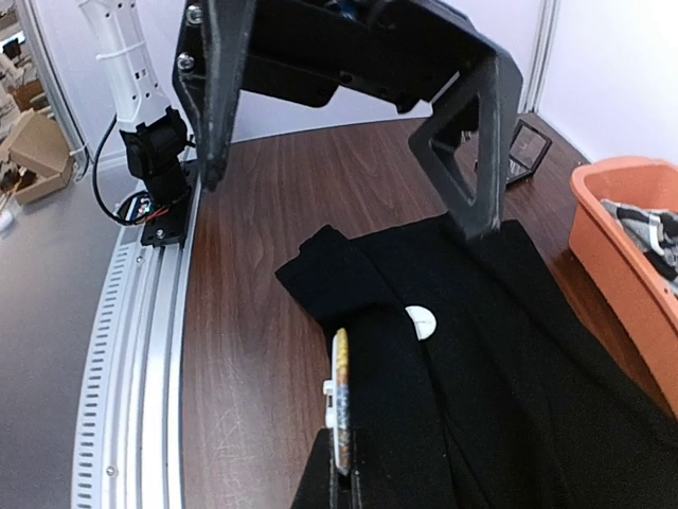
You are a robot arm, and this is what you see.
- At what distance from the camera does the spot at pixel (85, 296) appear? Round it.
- 39 centimetres
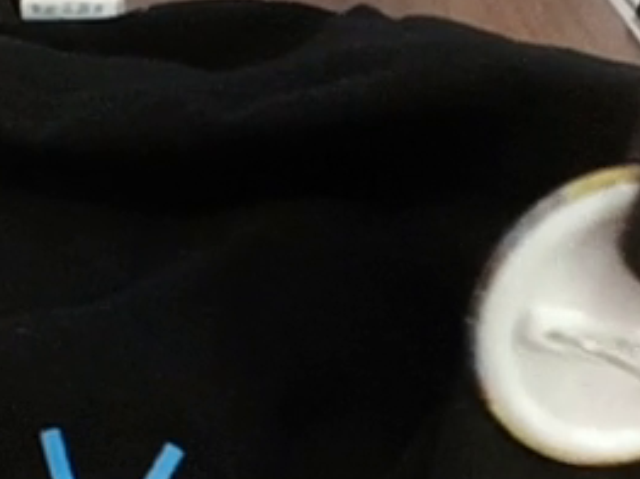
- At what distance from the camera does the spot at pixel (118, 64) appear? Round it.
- 20 centimetres
